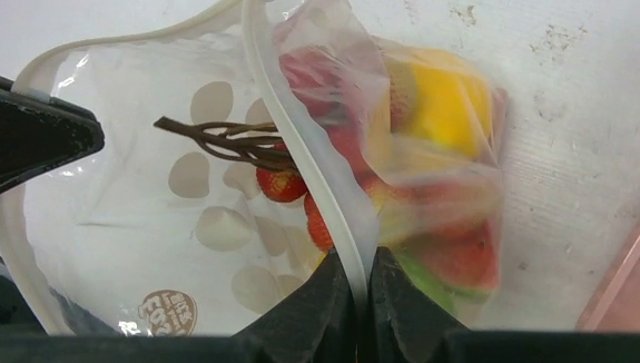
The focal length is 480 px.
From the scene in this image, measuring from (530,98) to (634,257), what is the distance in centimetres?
12.6

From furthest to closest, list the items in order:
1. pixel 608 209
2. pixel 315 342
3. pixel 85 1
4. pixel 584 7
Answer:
pixel 85 1 → pixel 584 7 → pixel 608 209 → pixel 315 342

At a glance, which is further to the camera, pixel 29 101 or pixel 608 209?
pixel 608 209

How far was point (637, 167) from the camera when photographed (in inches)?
11.55

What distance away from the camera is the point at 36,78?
0.637 feet

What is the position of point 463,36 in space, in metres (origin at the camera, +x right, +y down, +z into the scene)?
(0.107, -0.107, 0.350)

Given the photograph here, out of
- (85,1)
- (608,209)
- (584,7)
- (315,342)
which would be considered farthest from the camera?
(85,1)

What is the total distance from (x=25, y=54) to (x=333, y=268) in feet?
1.770

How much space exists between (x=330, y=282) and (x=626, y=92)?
0.956 feet

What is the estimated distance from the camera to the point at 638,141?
0.295m

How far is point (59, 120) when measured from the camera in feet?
0.631

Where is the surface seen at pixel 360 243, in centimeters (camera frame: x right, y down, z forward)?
(1.0, 1.6, 12.2)

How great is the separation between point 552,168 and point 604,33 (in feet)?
0.323

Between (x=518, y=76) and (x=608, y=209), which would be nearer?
(x=608, y=209)

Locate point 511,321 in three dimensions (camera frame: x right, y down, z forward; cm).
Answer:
(13.0, 9.5, 31.4)

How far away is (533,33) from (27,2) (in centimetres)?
50.9

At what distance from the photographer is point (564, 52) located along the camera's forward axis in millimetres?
320

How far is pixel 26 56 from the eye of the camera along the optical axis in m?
0.532

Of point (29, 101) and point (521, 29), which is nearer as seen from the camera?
point (29, 101)

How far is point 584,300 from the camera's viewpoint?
29.7 cm

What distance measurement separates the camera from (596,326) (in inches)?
11.43

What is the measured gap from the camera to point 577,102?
12.32 inches

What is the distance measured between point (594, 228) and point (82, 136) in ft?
0.969
